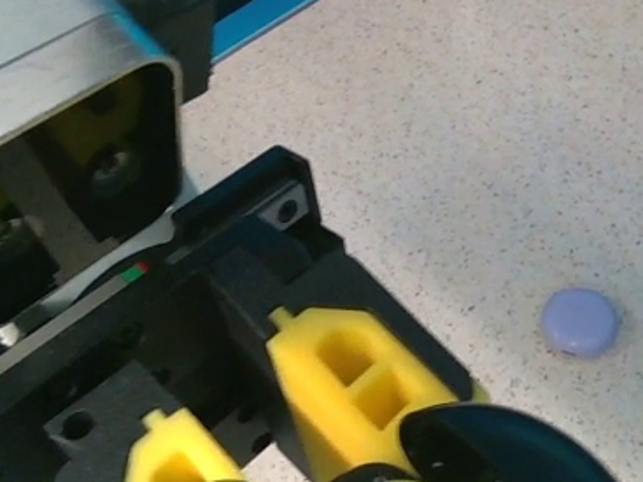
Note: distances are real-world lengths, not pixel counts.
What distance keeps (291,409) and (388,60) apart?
0.581 m

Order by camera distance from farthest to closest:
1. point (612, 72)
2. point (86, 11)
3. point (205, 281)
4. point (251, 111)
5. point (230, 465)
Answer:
1. point (251, 111)
2. point (612, 72)
3. point (205, 281)
4. point (230, 465)
5. point (86, 11)

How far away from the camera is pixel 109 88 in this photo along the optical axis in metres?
0.090

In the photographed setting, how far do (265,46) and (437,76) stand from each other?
191mm

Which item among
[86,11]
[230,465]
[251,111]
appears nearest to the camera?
[86,11]

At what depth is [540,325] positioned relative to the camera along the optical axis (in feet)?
1.551

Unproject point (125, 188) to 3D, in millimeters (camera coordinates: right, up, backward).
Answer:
(-30, 8, -106)

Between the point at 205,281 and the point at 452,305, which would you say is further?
the point at 452,305

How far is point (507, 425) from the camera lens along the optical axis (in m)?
0.101

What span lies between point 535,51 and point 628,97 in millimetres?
97

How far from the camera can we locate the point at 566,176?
0.550 metres

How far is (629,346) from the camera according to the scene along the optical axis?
460 mm

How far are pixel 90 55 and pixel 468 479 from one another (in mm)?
80

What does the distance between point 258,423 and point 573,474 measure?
9.1 centimetres

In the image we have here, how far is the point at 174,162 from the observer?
0.110 m

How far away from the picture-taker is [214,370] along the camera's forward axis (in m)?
0.155

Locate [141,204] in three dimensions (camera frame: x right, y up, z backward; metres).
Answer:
(-0.029, 0.006, -0.111)

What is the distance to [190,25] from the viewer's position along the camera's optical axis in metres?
0.108

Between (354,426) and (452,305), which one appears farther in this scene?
(452,305)

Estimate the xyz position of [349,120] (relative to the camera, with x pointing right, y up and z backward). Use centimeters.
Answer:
(2.5, 11.1, -63.6)

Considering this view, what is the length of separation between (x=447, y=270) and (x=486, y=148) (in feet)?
0.409

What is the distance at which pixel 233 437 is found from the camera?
169mm

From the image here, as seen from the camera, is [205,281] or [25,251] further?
[205,281]
